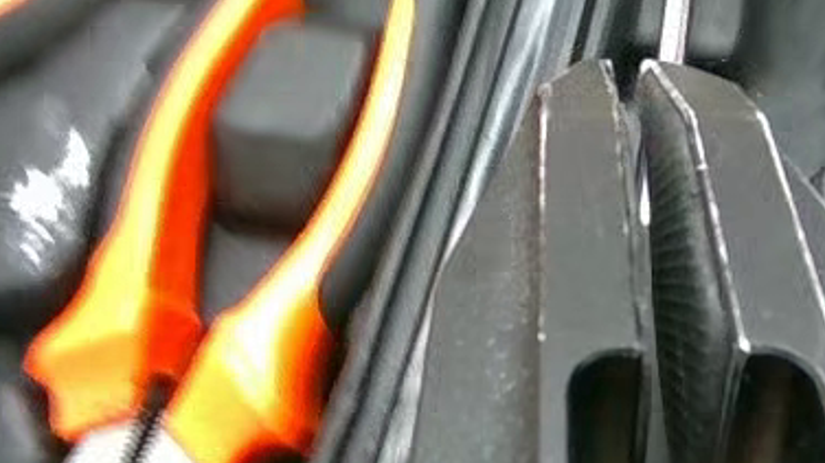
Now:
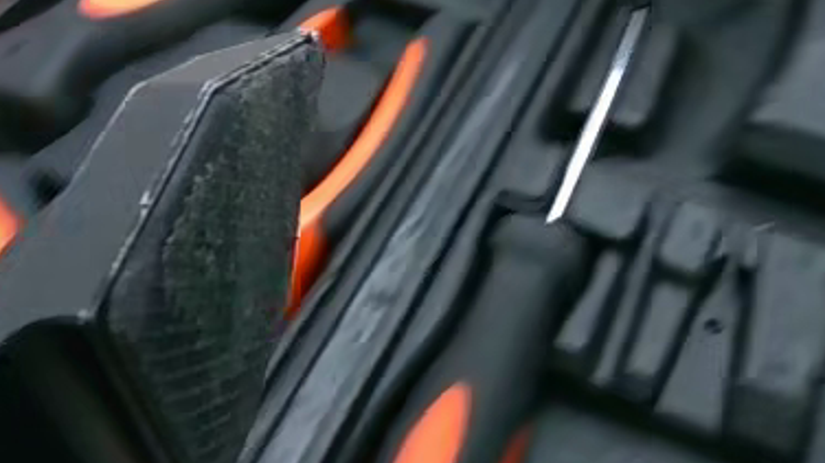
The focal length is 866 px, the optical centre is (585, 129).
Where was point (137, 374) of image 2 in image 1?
on the gripper
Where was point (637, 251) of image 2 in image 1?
hidden
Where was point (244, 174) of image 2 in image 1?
on the gripper
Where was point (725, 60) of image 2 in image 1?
out of view
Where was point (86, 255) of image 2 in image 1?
on the gripper
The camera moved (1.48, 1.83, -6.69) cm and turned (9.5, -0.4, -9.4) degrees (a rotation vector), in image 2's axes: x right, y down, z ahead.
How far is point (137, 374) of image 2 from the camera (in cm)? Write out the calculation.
In image 1: it moves with the camera, so can't triangulate
Depth by eye ≈ 5.8 cm
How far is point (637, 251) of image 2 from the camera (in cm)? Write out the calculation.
In image 1: hidden, so can't triangulate
Depth by eye ≈ 20.4 cm
